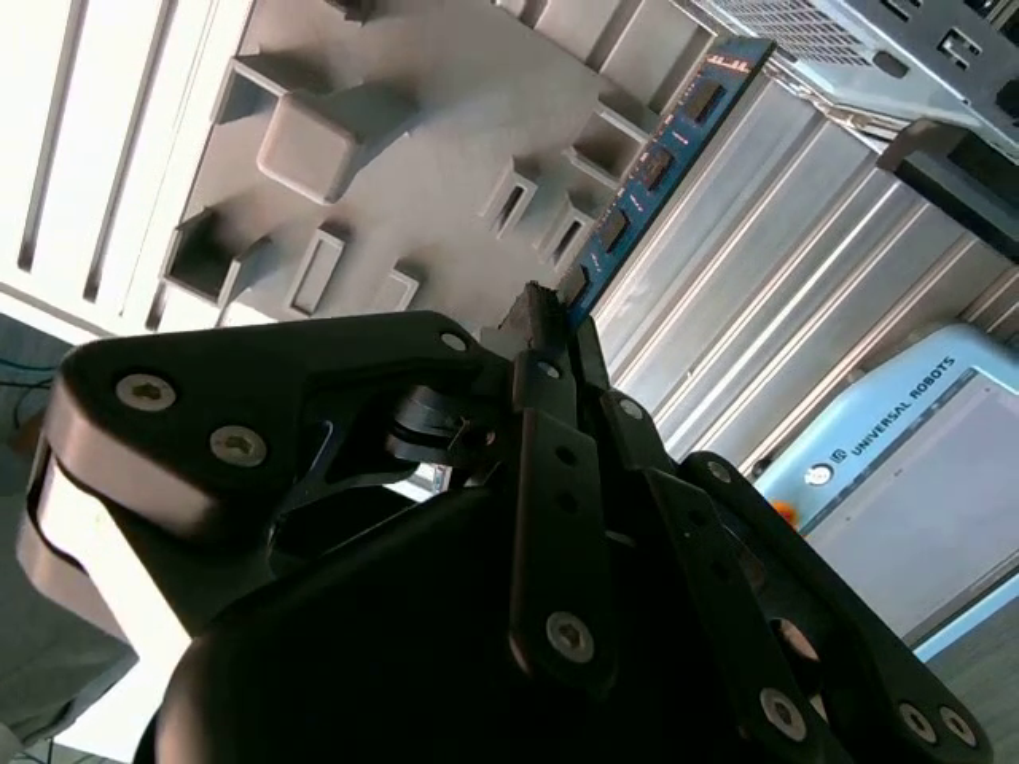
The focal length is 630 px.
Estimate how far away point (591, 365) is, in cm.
14.3
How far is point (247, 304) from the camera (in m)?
0.389
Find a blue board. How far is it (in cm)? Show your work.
Position in the image: (734, 62)
Endpoints: (564, 302), (751, 39)
Size in pixels = √((751 - 564)² + (302 - 39)²) = 323 px
Real size ≈ 7.2 cm
Distance from the camera = focal length · real size / size in pixels = 630 · 7.2 / 323 = 14.0 cm
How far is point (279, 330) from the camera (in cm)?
9.8
